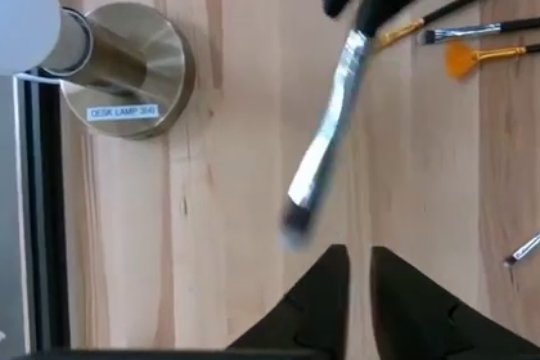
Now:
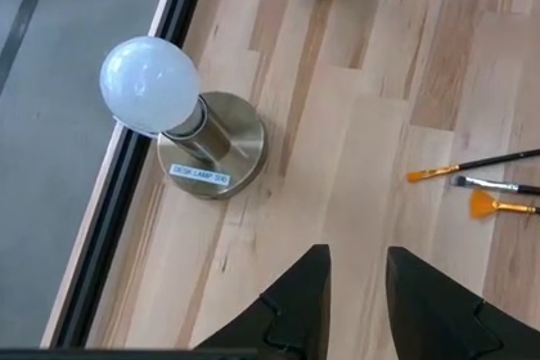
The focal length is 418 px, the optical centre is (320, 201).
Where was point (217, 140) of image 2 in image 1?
[128, 66]
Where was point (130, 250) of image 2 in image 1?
[79, 217]
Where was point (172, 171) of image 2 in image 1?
[90, 117]
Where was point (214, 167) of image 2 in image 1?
[137, 99]
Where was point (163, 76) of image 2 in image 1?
out of view
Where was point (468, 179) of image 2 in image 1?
[438, 32]
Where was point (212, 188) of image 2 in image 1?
[142, 124]
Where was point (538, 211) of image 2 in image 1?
[529, 50]
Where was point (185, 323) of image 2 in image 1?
[163, 279]
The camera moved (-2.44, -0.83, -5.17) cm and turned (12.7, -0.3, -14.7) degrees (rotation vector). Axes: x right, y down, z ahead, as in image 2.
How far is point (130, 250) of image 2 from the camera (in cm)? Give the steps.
In image 1: (79, 217)
Lens distortion: small
Corrected for the turn = (79, 217) rotated by (-12.7, 0.3, 14.7) degrees = (70, 247)
Shift in x = 70 − 130 = -60 px
Pixels from centre = 70 − 320 = -250 px
Depth = (focal length × move right − pixels from centre × move ahead) ÷ shift = (418 × (-2.44) − (-250) × (-5.17)) ÷ (-60) = (-1019.92 − 1292.5) ÷ (-60) = -2312.42 ÷ (-60) = 38.5 cm
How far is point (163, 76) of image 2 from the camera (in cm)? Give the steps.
In image 1: out of view, so can't triangulate
Depth by eye ≈ 24.6 cm
